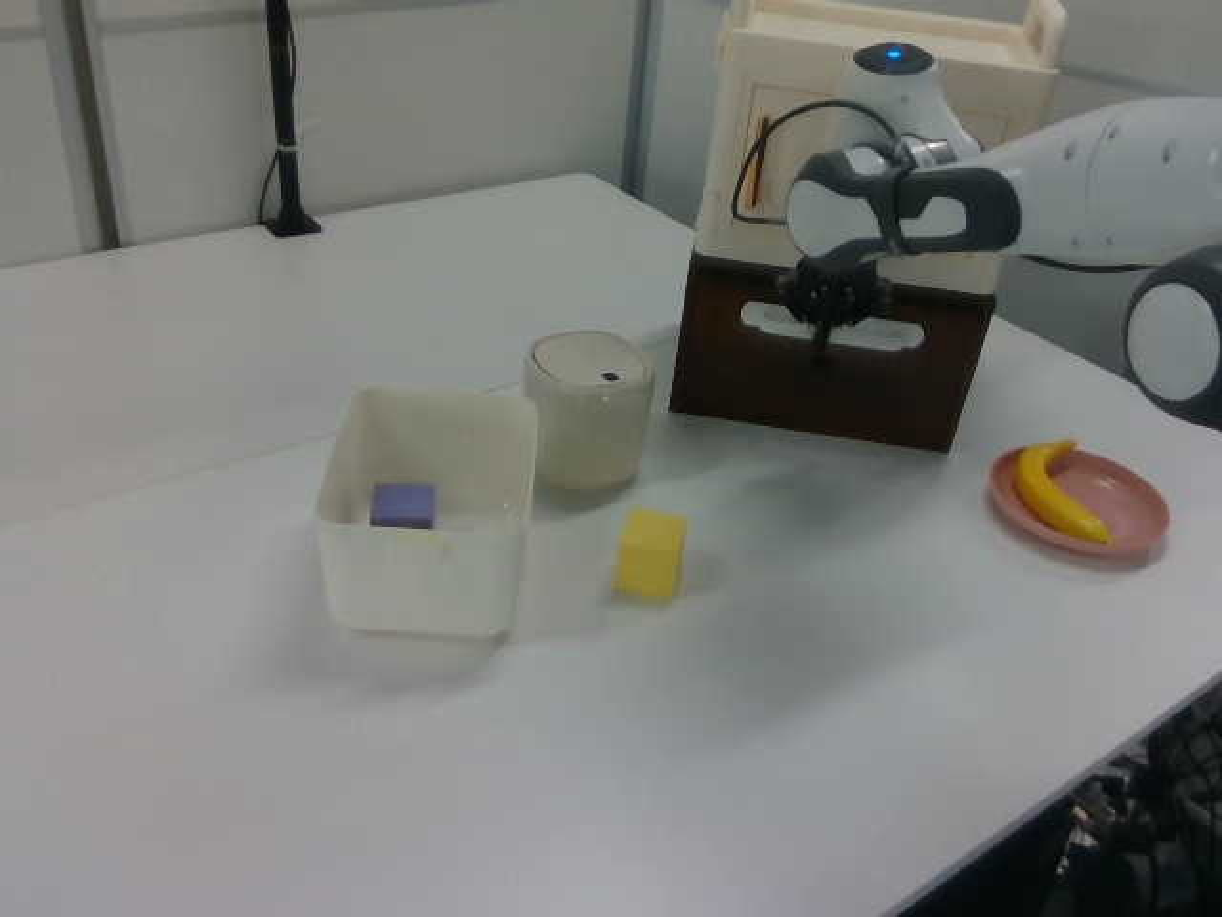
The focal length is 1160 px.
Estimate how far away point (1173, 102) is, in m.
0.74
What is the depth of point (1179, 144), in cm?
70.7
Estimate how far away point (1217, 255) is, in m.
0.66
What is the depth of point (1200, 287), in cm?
64.0
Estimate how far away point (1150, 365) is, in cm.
66.9
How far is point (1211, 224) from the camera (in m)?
0.70
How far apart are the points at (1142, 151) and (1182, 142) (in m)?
0.03
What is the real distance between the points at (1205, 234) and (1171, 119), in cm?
7.8
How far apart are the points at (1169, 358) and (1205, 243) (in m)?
0.11
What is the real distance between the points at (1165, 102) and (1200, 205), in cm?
9.3
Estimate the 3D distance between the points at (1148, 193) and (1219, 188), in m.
0.04
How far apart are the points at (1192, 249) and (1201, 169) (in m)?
0.05
